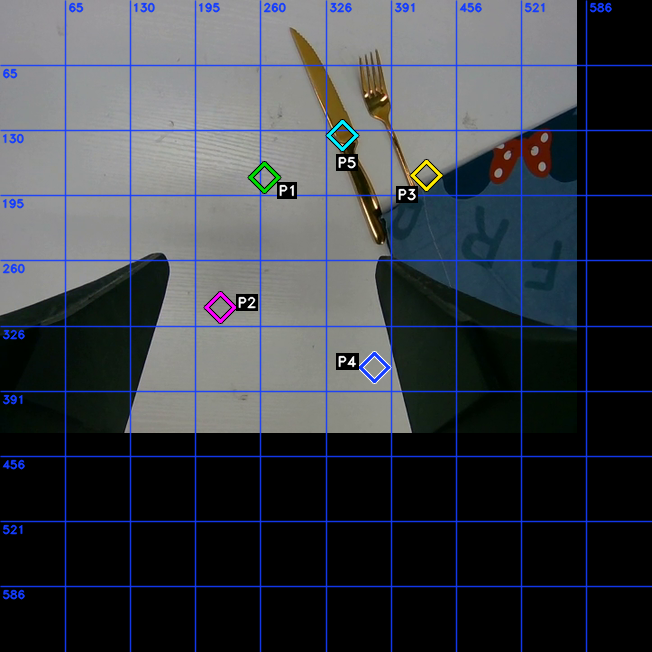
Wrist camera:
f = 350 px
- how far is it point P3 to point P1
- The distance from point P3 to point P1 is 0.162 m.
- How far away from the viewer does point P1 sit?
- The depth of point P1 is 0.323 m.
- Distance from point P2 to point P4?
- The distance separating point P4 and point P2 is roughly 0.173 m.
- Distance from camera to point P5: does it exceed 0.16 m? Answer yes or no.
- Yes
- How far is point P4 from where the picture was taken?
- The camera is separated from point P4 by 0.365 m.
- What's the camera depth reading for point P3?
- From the lens, point P3 is about 0.349 m away.
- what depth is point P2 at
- From the lens, point P2 is about 0.331 m away.
